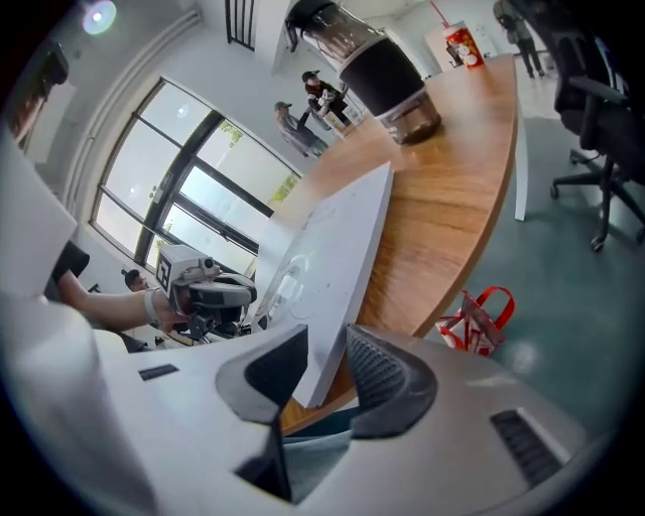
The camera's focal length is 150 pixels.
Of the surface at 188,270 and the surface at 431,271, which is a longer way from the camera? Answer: the surface at 188,270
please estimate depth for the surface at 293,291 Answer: approx. 185 millimetres
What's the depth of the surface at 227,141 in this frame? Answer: approx. 2216 millimetres
